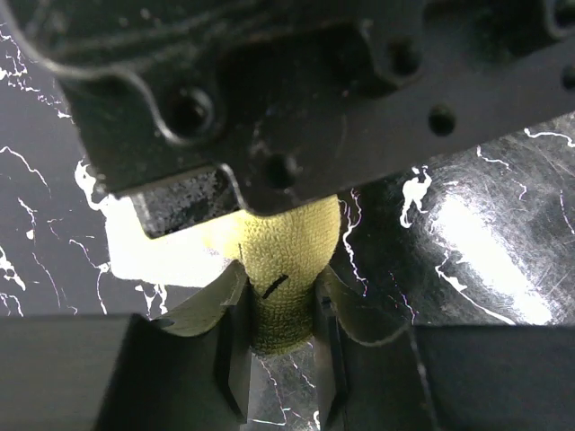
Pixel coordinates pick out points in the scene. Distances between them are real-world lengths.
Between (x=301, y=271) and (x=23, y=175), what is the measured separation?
19.6 centimetres

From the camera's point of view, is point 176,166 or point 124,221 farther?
point 124,221

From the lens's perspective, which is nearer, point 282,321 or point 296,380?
point 282,321

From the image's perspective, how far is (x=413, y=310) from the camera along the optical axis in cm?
14.9

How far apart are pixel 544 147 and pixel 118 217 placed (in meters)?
0.20

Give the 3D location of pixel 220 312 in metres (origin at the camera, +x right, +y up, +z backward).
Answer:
(-0.016, -0.022, -0.083)

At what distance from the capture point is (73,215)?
0.655 ft

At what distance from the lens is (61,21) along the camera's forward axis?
26 millimetres

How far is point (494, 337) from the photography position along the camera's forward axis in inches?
1.31

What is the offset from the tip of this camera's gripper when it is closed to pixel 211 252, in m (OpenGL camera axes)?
(-0.036, 0.003, -0.023)

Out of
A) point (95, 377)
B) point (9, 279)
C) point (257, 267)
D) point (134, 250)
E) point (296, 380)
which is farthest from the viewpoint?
point (9, 279)

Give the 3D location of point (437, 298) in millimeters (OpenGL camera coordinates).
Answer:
(62, -33, -145)

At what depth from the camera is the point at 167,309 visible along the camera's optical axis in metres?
0.19

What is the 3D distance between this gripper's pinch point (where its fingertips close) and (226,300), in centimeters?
5.9

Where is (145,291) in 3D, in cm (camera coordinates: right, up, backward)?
(-7.8, -3.9, -18.9)

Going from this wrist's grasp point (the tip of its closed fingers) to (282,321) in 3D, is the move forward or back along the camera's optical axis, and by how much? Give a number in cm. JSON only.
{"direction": "back", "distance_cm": 3.7}

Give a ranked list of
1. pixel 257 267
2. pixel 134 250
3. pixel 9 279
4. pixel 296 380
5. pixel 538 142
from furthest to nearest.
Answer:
pixel 9 279 > pixel 134 250 > pixel 296 380 > pixel 538 142 > pixel 257 267

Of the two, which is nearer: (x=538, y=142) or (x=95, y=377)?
(x=95, y=377)

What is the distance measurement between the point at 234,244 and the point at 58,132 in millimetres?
153

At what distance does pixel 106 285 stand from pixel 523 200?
20.8cm

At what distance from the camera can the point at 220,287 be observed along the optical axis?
10.2cm

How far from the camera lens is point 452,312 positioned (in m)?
0.14

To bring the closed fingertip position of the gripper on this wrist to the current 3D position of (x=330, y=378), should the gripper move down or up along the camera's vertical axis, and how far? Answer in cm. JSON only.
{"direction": "down", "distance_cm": 1.8}

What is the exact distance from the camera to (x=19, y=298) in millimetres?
219

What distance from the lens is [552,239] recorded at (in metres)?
0.13

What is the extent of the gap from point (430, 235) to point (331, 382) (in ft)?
0.28

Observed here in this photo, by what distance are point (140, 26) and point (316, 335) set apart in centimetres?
10.7
